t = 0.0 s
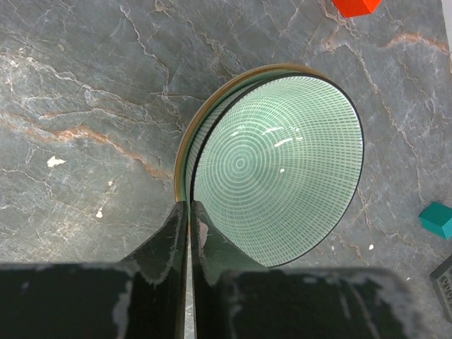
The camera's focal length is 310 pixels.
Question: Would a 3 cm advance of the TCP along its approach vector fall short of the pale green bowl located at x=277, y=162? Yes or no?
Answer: yes

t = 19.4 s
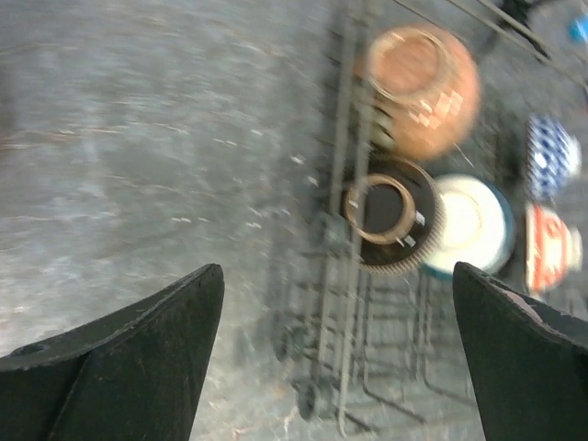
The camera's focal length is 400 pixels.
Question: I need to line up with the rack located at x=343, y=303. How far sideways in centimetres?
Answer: 0.4 cm to the right

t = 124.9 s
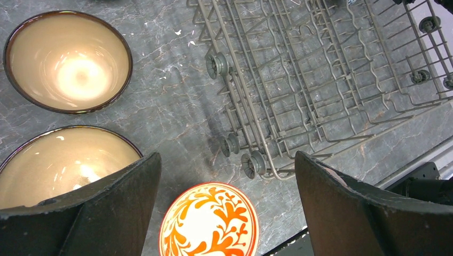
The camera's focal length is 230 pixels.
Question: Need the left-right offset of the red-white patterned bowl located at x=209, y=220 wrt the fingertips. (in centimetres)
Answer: 2.4 cm to the left

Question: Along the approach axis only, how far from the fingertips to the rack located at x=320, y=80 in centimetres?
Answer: 25.8 cm

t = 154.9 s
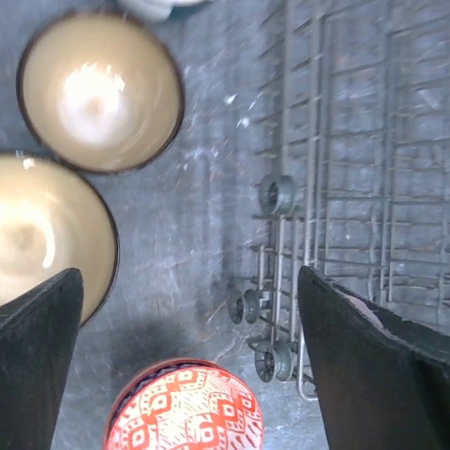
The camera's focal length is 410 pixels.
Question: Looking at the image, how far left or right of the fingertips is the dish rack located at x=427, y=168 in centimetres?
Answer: 26.4 cm to the right

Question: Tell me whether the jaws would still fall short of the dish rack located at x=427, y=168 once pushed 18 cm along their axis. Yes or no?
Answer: yes

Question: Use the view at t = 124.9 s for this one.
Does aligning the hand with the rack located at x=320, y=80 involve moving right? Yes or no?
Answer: yes

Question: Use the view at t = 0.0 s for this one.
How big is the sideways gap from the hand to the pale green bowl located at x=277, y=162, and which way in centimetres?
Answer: 5.8 cm to the right

